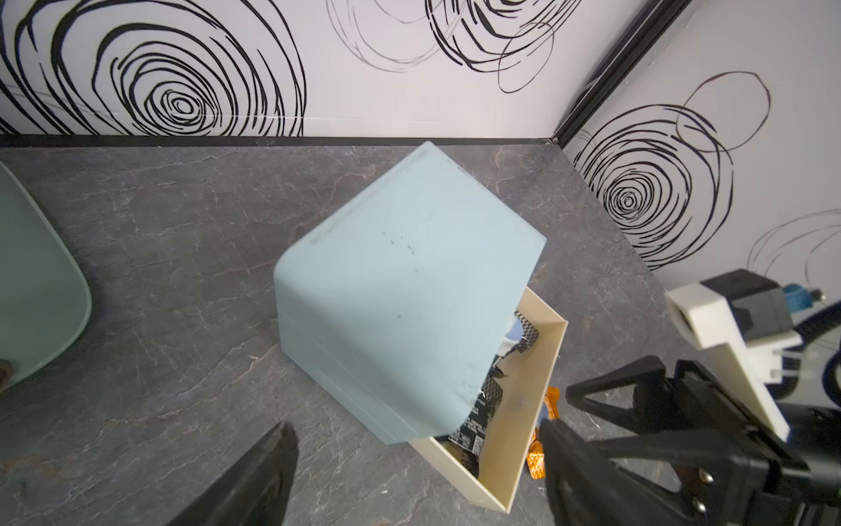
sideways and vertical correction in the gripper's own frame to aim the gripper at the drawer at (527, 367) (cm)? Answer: It's 10.7 cm to the right and 12.4 cm down in the gripper's frame.
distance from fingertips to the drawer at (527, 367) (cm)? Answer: I'd put it at 22.3 cm.
